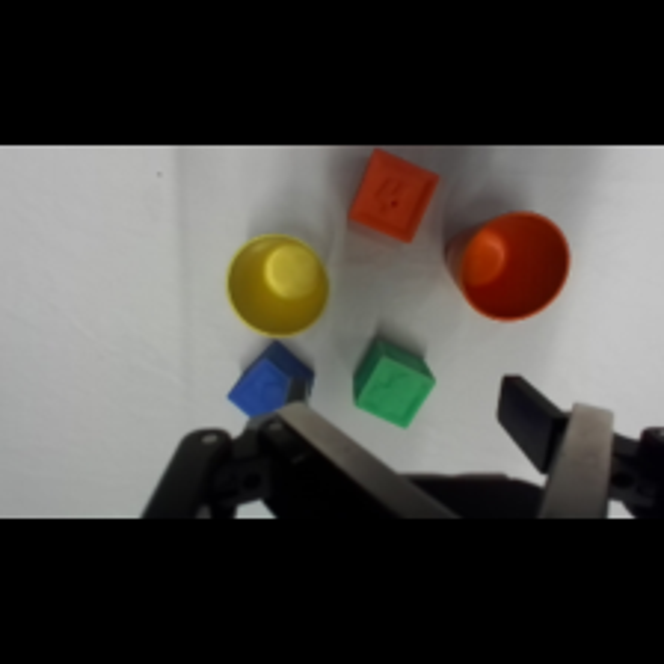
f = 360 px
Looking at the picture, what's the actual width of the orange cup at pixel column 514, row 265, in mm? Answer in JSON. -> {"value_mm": 99}
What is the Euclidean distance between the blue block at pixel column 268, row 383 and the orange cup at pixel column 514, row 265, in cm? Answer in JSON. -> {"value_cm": 24.7}
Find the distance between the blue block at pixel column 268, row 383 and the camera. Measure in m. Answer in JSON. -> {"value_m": 0.327}
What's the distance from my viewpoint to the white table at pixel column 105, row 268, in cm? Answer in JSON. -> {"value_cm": 34.9}
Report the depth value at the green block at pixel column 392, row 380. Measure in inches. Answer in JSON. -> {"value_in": 12.6}
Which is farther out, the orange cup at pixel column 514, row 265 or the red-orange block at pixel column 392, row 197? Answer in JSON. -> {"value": "orange cup"}
